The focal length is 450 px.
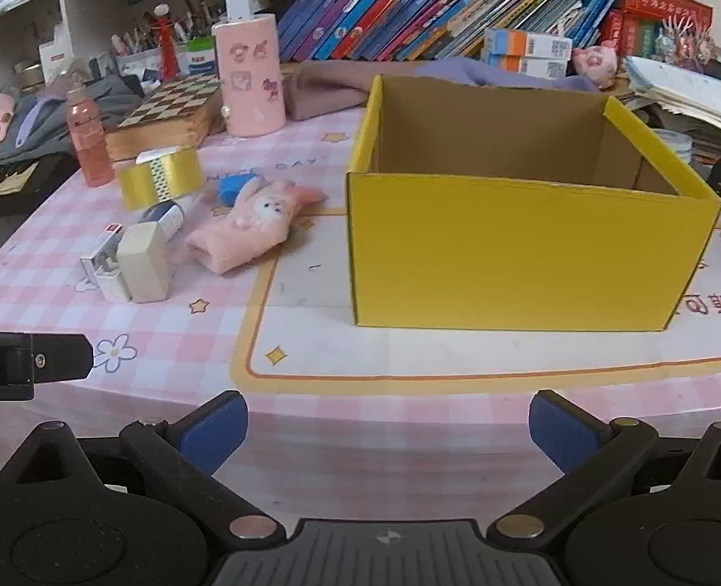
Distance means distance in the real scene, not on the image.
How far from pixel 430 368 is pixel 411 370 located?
13mm

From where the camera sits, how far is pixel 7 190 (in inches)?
20.99

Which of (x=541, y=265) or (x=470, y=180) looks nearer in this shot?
(x=470, y=180)

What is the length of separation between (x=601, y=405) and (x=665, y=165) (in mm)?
193

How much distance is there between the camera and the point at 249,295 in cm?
35.1

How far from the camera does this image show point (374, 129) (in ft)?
1.095

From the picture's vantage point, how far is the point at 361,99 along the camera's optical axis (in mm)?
655

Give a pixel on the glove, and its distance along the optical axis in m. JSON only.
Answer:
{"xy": [254, 232], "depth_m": 0.373}

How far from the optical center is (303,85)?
0.647m

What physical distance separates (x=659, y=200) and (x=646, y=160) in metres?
0.121

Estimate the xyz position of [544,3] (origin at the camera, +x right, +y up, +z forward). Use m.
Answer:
(0.319, 0.514, 0.641)

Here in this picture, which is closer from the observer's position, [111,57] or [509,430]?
[509,430]

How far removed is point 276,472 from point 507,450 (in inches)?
6.20

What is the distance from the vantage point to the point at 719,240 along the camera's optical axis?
0.392 metres

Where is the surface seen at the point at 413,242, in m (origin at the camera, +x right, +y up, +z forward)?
(0.031, 0.030, 0.267)

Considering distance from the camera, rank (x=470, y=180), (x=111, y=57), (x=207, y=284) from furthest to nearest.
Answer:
(x=111, y=57), (x=207, y=284), (x=470, y=180)

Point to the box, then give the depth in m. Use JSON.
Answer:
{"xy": [523, 253], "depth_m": 0.265}

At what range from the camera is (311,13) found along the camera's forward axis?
27.64 inches

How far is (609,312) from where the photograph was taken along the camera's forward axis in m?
0.291
